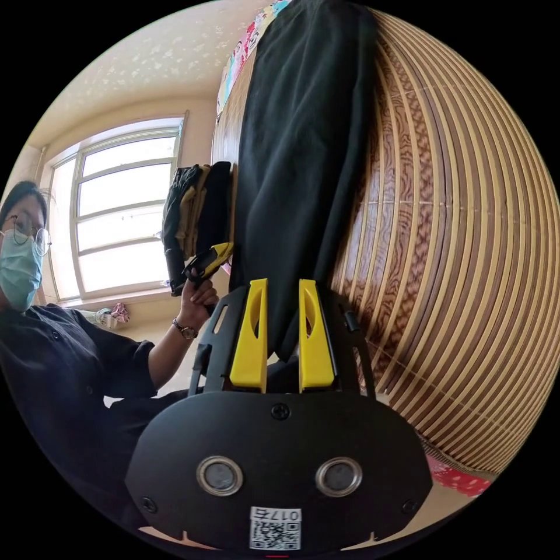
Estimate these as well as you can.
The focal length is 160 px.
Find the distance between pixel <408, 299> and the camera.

94 mm

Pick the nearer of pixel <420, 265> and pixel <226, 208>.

pixel <420, 265>

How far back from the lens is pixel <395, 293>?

103 mm

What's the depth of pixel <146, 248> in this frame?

1547 mm

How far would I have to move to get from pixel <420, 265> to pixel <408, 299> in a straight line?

25 mm

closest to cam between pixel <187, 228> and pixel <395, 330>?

pixel <395, 330>

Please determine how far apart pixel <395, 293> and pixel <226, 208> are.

620 mm

